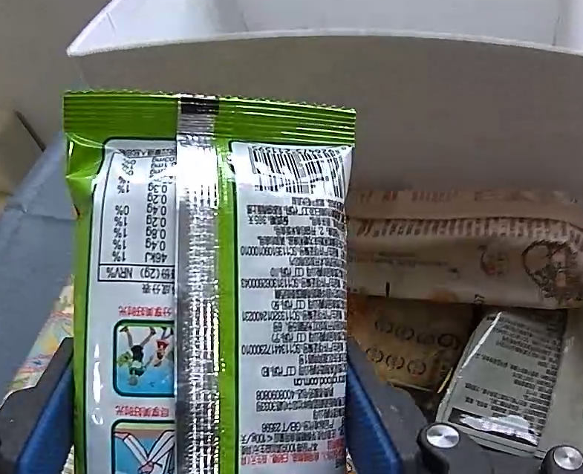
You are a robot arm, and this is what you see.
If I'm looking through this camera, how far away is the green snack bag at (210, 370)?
Roughly 93 millimeters from the viewpoint.
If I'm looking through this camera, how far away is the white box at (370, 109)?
Roughly 186 millimeters from the viewpoint.
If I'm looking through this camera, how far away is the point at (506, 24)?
Roughly 307 millimeters from the viewpoint.
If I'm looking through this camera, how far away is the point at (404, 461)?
Roughly 75 millimeters from the viewpoint.
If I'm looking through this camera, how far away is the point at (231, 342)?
Roughly 96 millimeters from the viewpoint.
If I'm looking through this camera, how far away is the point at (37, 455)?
Roughly 68 millimeters from the viewpoint.
